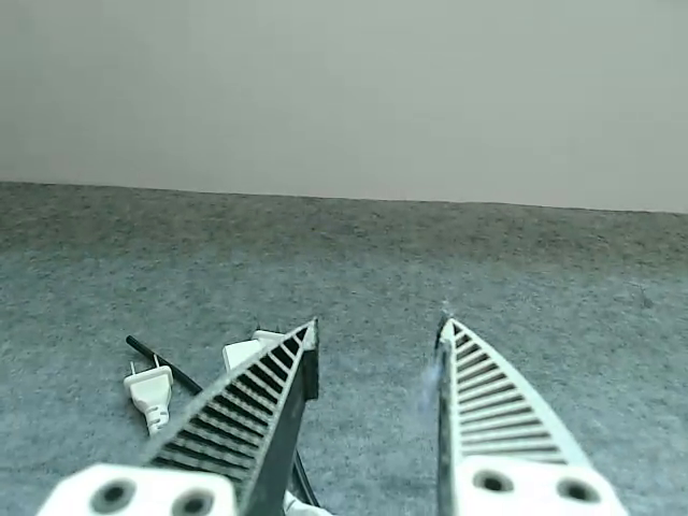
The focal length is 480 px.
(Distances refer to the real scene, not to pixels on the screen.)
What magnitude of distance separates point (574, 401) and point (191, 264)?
26.8cm

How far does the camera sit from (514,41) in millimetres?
394

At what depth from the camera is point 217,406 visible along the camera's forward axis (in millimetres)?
98

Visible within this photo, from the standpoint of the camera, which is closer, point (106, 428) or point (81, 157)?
point (106, 428)

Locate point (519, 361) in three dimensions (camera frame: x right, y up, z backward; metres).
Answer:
(0.108, -0.062, -0.299)

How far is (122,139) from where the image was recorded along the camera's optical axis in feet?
1.430

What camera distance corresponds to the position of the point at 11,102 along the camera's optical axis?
41.5cm

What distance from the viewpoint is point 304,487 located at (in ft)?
0.717

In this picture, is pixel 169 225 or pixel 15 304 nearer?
pixel 15 304

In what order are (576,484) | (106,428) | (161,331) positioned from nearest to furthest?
1. (576,484)
2. (106,428)
3. (161,331)

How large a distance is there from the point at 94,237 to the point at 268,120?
0.568 feet

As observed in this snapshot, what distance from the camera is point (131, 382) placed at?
25.2 cm

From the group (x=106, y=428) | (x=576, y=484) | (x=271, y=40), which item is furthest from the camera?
(x=271, y=40)

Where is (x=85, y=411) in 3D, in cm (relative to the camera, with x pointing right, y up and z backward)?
(-13.2, -7.7, -24.9)

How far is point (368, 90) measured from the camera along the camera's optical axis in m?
0.416

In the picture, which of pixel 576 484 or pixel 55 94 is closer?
pixel 576 484

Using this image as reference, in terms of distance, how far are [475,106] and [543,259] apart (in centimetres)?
14.4

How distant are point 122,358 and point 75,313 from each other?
0.056m

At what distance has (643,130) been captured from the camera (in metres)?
0.435

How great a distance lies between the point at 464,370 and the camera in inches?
4.22

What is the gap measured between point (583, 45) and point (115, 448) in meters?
0.434

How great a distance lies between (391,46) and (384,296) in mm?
207

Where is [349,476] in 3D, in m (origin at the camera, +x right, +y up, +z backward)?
(0.003, -0.101, -0.228)
